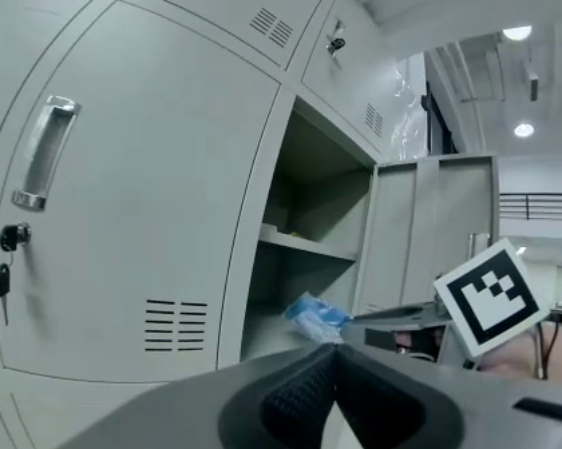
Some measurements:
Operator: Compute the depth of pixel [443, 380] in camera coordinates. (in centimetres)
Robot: 4.3
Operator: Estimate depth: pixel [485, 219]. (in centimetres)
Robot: 22.9
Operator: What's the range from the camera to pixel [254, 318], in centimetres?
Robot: 50.8
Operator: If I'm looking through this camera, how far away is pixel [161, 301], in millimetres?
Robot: 205
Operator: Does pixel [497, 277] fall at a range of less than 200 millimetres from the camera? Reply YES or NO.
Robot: YES.
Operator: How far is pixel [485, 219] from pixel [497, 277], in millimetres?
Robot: 248
